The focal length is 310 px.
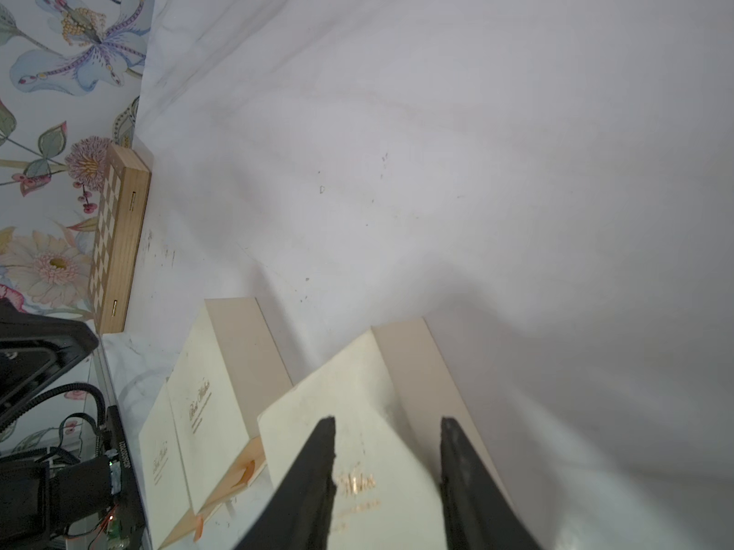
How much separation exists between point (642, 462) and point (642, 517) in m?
0.01

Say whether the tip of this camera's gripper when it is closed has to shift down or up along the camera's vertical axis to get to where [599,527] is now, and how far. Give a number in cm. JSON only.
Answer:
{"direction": "down", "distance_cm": 2.3}

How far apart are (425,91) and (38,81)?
24.85 inches

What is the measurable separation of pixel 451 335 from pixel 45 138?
0.69 metres

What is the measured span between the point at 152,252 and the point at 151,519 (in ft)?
0.91

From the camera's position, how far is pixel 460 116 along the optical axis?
125 mm

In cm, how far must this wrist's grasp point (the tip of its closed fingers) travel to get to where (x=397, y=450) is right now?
0.4

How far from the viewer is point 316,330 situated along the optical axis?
0.604 feet

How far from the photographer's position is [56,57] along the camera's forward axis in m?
0.47

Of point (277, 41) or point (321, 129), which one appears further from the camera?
point (277, 41)

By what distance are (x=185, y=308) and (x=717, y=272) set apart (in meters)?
0.37

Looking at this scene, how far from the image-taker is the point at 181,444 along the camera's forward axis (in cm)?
22.5

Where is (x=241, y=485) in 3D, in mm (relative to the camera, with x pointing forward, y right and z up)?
(218, -84, -133)

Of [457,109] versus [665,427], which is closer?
[665,427]

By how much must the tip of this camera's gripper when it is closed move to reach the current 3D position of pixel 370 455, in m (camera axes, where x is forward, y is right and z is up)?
(0.006, -0.005, -0.007)

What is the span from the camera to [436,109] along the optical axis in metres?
0.13

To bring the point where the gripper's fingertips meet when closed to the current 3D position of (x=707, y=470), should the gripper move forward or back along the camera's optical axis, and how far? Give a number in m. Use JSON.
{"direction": "back", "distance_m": 0.021}

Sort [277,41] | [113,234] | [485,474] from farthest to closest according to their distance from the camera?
[113,234] → [277,41] → [485,474]

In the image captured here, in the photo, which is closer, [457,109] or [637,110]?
[637,110]

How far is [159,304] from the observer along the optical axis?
15.11 inches

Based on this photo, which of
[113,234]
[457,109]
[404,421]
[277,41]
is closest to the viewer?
[404,421]

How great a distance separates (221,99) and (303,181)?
0.525 ft

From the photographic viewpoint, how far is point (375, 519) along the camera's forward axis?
0.324 ft

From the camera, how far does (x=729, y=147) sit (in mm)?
74

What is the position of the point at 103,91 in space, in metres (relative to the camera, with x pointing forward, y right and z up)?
(0.516, -0.422, 0.276)

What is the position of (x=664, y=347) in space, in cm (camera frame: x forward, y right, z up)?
(8.2, 8.3, -1.9)

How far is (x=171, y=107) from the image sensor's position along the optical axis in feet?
1.27
